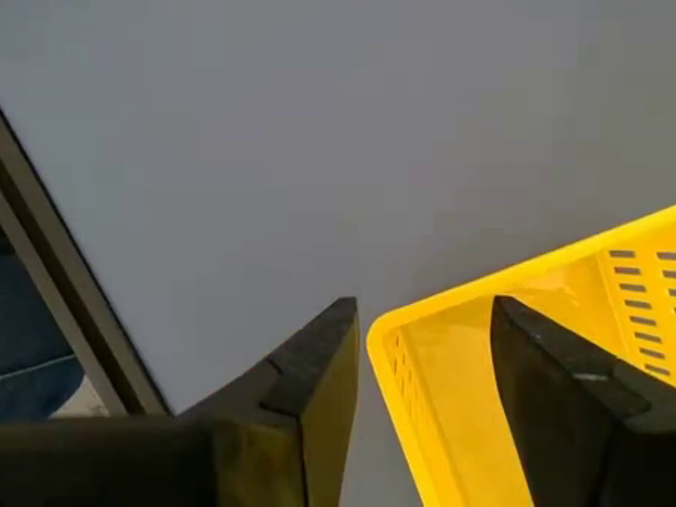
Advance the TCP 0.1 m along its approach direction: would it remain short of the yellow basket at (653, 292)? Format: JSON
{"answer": false}
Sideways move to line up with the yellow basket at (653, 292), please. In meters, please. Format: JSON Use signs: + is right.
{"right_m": 0.089}
